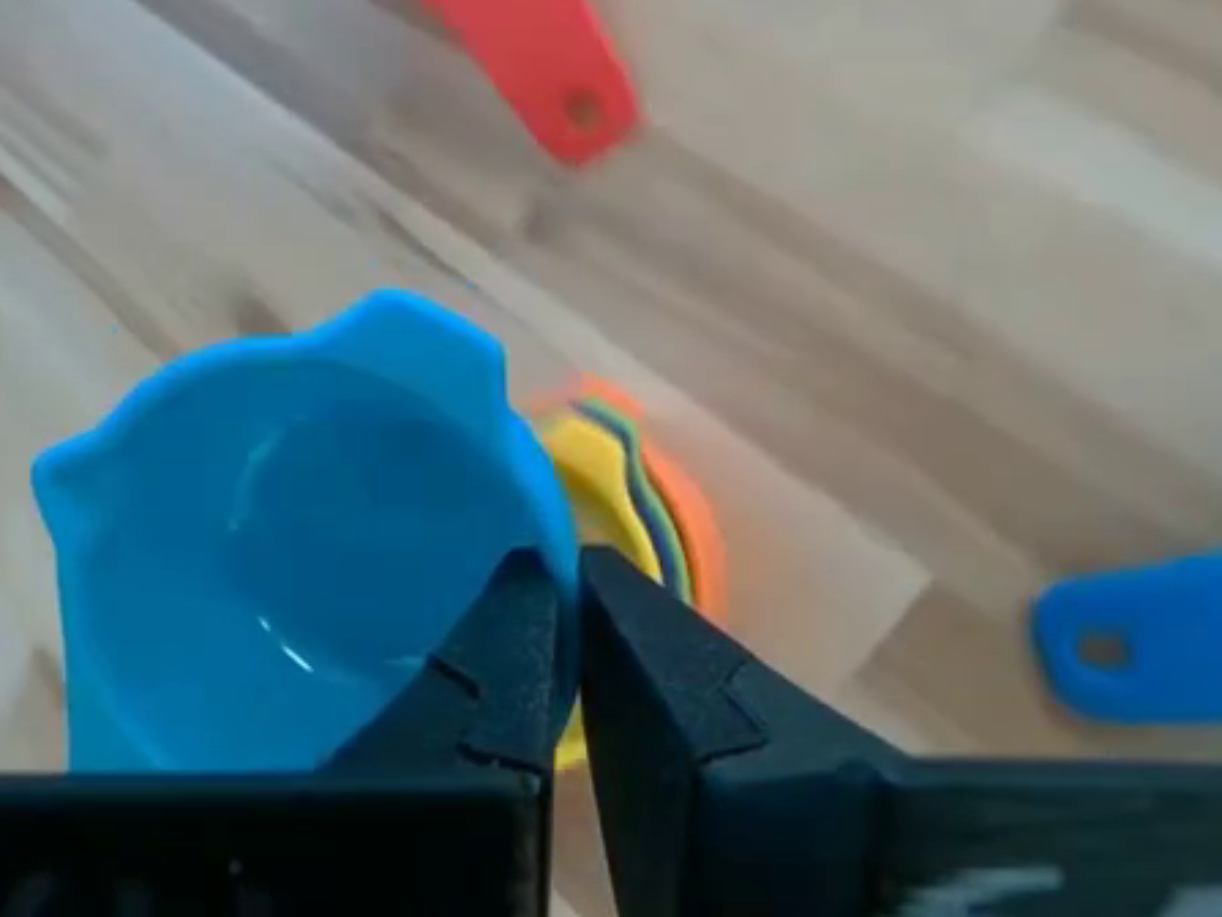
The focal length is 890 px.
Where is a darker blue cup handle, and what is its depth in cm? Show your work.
Position in the image: (1193, 634)
Endpoints: (1183, 558), (1183, 724)
Size in the image = 724 - 558 = 166 px
Physical size ~ 3.4 cm
Depth = focal length * physical size / size in the image = 890 * 3.4 / 166 = 18.2 cm
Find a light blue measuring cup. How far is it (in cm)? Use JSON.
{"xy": [301, 541], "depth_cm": 12.8}
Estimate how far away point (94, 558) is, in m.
0.11
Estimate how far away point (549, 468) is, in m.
0.12
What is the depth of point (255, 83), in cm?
30.6
